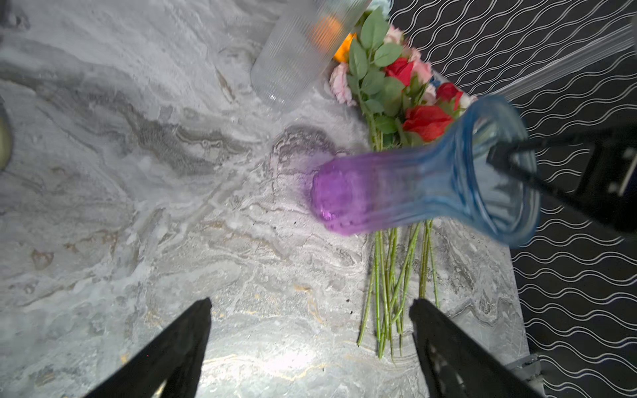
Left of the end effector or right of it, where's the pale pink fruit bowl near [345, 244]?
No pale pink fruit bowl in view.
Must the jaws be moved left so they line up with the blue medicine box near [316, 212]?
Not in the image.
